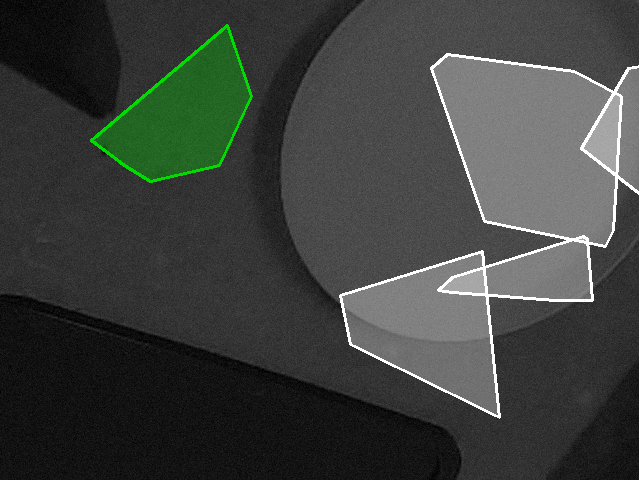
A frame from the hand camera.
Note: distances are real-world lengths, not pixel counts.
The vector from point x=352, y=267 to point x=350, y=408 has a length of 0.083 metres.
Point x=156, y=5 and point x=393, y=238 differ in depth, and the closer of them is point x=156, y=5.
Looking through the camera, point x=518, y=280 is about 0.457 metres away.
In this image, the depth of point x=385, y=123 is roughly 0.409 metres.
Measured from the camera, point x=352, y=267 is 0.433 metres away.
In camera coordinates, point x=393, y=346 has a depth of 0.470 metres.
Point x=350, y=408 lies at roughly 0.472 metres from the camera.
